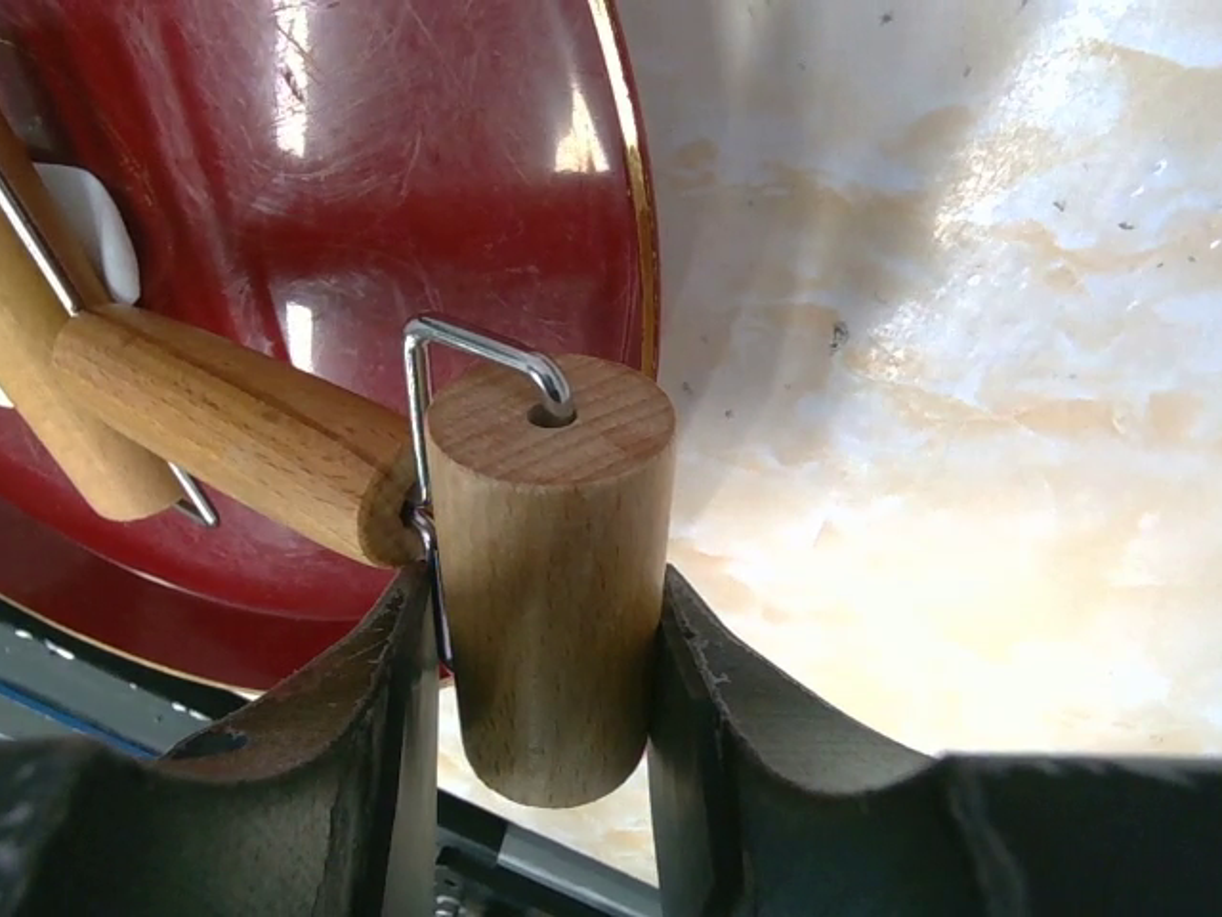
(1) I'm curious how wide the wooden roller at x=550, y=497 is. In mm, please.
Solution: Somewhere near 30 mm.
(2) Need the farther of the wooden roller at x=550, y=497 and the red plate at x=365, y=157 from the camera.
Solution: That's the red plate.
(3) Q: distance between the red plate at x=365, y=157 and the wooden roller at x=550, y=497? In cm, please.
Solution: I'd say 9 cm.
